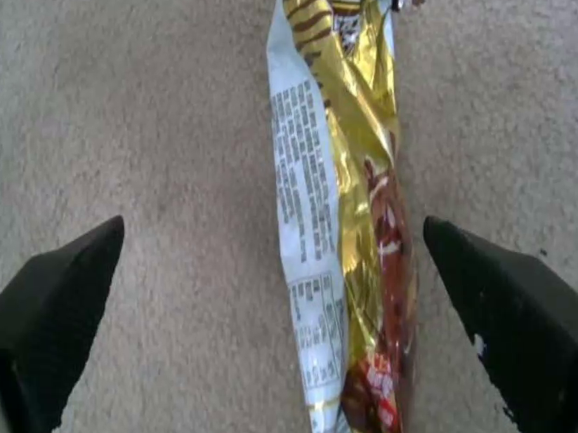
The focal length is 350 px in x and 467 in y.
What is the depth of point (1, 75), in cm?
20.5
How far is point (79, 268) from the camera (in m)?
0.092
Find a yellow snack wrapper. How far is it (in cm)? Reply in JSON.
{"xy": [344, 203], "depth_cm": 13.6}
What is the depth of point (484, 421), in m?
0.146
